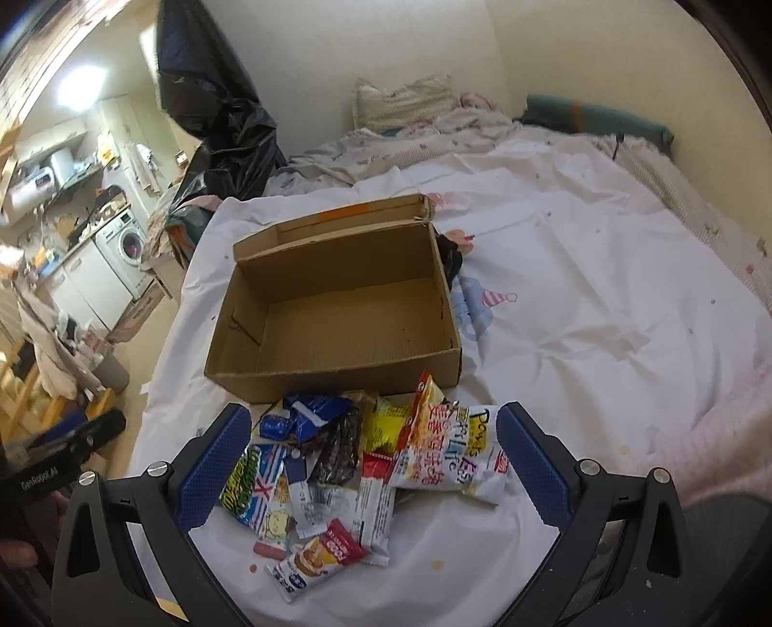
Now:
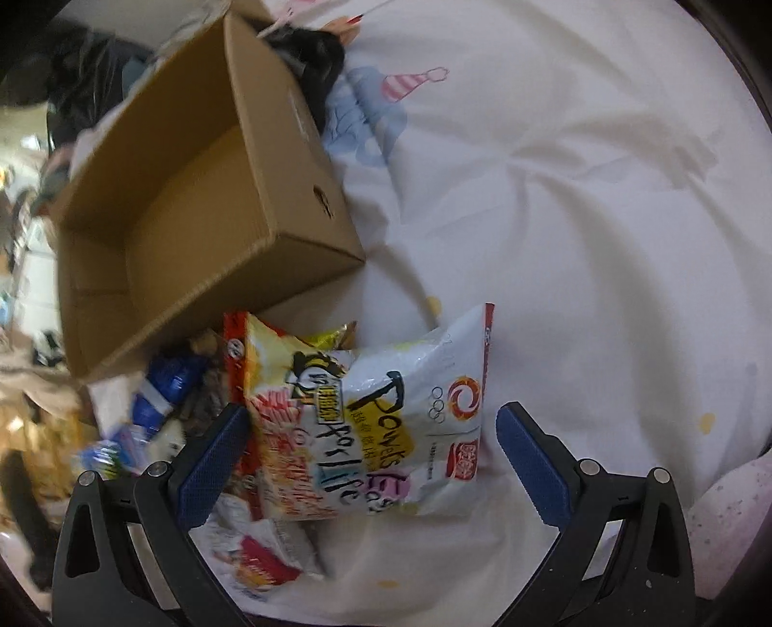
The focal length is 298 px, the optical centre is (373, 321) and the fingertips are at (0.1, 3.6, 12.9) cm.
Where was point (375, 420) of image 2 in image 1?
[477, 425]
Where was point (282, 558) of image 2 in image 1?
[361, 538]
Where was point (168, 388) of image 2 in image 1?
[320, 411]
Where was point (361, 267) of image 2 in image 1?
[457, 385]
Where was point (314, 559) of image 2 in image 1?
[387, 540]
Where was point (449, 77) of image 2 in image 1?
[517, 300]
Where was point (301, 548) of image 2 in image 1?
[388, 524]
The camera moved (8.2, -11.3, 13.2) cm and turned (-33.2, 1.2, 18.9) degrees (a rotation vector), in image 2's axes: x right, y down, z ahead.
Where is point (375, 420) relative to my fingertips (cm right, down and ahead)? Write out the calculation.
In image 1: (477, 425)
Lens distortion: small
With the camera's turn undone = (477, 425) rotated by (33.2, -1.2, -18.9) degrees = (469, 211)
Parallax in y = 211 - 420 = -209 px
Pixels from centre = 211 - 321 = -110 px
Depth = (focal length * move down - pixels from centre * move ahead) / parallax = (298 * (-11.3) - (-110) * 13.2) / (-209) = (-3367.4 - (-1452)) / (-209) = -1915.4 / (-209) = 9.2 cm
Right of the camera: about 0.1 cm
Down from the camera: about 3.2 cm
Offset = (right, down, depth) - fingertips = (0.1, 3.2, 9.2) - (0.1, 3.6, 12.9) = (0.0, -0.4, -3.7) cm
Would the fingertips close on that exact spot? maybe
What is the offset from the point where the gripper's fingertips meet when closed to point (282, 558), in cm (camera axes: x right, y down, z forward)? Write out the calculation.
In image 1: (361, 538)
Lens distortion: too large to triangulate
Depth: about 13.8 cm
Right of the camera: about -5.8 cm
Down from the camera: about 15.1 cm
Offset = (right, down, depth) - fingertips = (-5.8, 15.1, 13.8) - (0.1, 3.6, 12.9) = (-5.9, 11.5, 0.9) cm
Would the fingertips close on that exact spot? no
